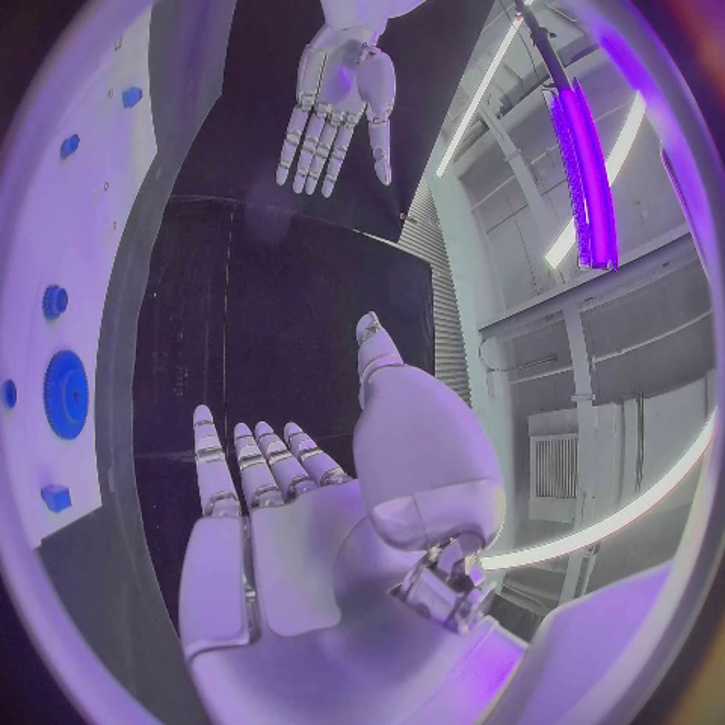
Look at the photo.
If you measured straight from the surface at [207, 228] to the surface at [228, 210] with a ruler, what would you get? Measure in millimeters.
=> 89 mm
i need the depth for the surface at [228, 210]
Measure in millimeters.
=> 544 mm
Can you tell how far the surface at [207, 228] is from the camera? Measure in millimeters.
=> 515 mm
